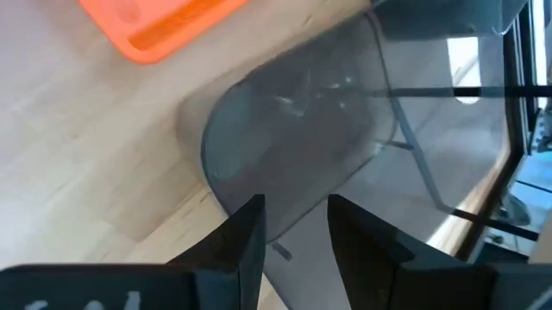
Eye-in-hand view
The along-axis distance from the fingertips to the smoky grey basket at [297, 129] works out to 11.2cm.
